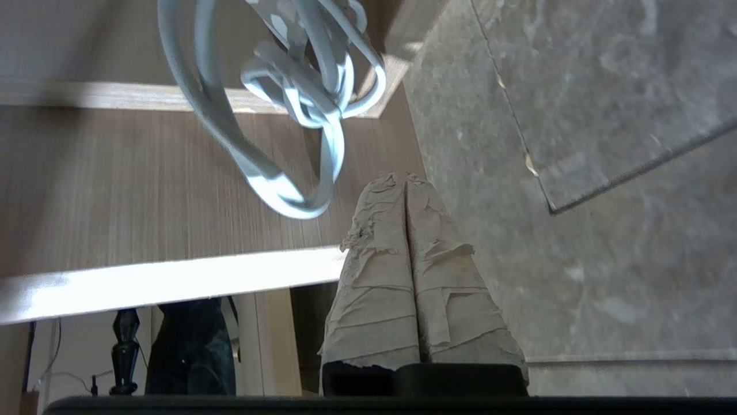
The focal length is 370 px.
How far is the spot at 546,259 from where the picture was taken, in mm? approx. 238 mm
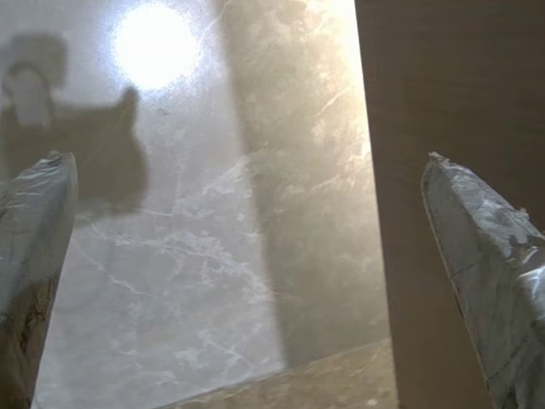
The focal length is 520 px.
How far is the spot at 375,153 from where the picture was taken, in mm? approx. 451 mm
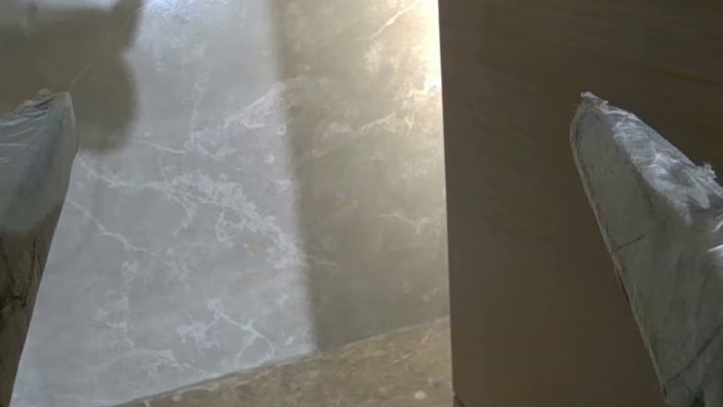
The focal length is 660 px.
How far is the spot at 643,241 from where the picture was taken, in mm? approx. 100 mm
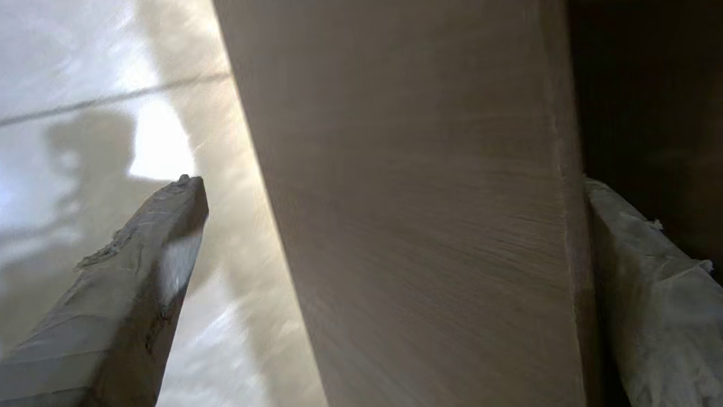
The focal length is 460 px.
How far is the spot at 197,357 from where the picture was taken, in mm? approx. 496 mm
